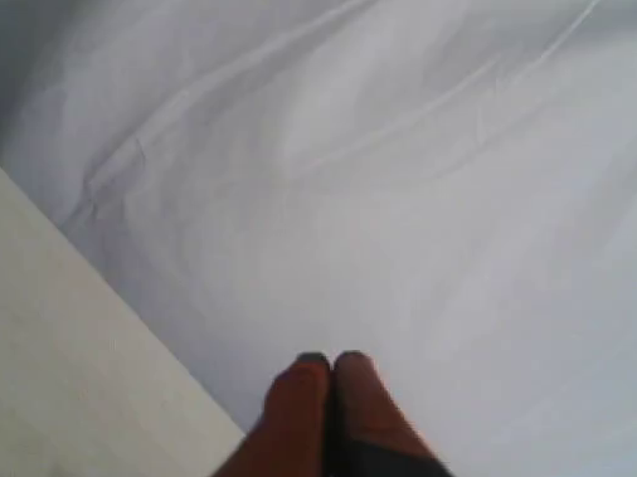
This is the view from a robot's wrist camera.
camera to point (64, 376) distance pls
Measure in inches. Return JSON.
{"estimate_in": 20.5}
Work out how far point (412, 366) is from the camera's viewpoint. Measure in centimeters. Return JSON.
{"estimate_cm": 87.7}
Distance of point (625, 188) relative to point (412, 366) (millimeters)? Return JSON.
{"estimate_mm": 363}
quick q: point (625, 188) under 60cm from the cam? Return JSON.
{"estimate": false}
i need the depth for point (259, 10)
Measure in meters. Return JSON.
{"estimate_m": 0.670}
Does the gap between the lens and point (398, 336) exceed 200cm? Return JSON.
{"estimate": false}
